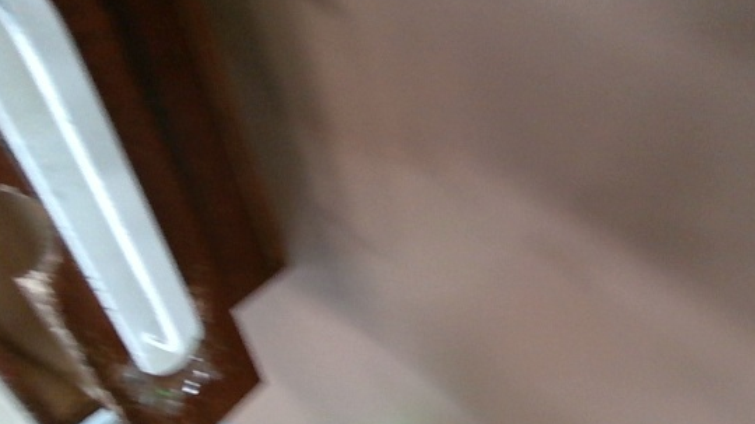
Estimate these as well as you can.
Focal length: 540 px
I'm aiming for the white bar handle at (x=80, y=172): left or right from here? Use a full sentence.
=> Relative to my fingers, the white bar handle at (x=80, y=172) is on my left.
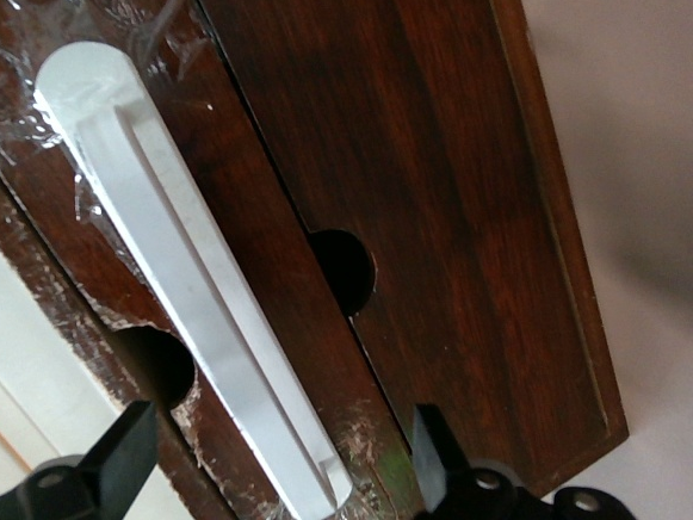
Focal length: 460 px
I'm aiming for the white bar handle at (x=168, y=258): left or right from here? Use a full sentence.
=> Relative to my fingers, the white bar handle at (x=168, y=258) is on my left.
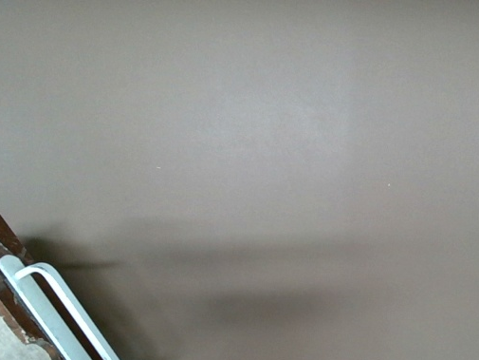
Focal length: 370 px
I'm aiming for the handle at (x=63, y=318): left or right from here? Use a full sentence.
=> Relative to my fingers, the handle at (x=63, y=318) is on my left.
